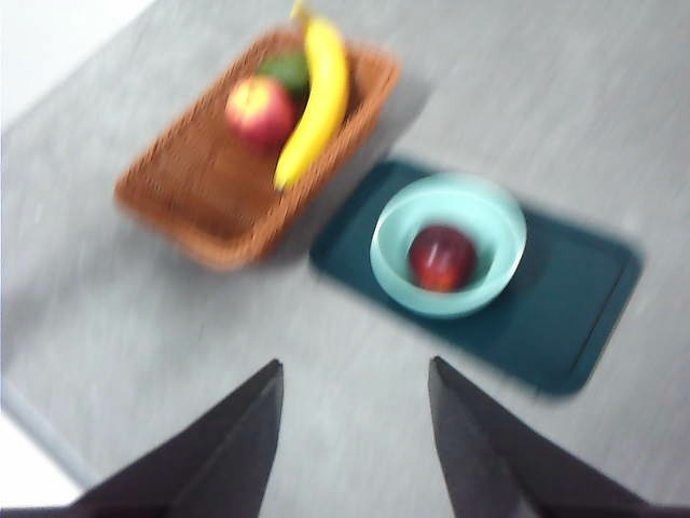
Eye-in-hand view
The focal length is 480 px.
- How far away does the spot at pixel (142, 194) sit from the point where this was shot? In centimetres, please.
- approximately 51.0 cm
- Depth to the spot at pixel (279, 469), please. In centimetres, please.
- approximately 38.6 cm
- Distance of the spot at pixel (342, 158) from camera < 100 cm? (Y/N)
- Y
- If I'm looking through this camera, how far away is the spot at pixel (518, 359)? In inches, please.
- approximately 15.3 in
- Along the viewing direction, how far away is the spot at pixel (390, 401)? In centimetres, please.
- approximately 39.6 cm
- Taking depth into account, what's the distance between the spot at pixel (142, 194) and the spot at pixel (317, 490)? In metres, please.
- approximately 0.340 m
